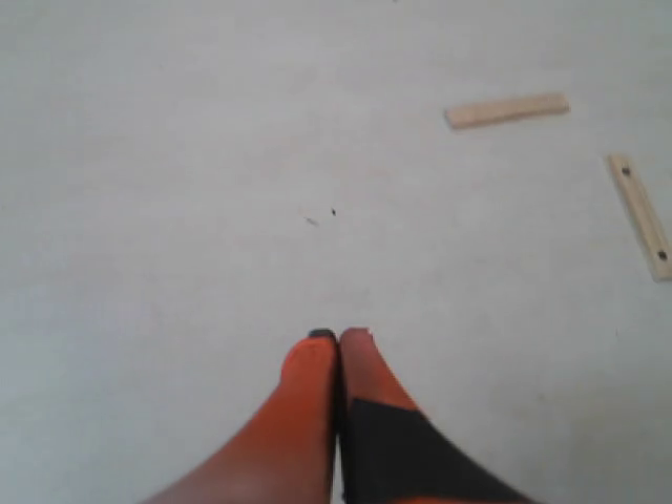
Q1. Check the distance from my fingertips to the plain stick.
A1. approximately 364 mm

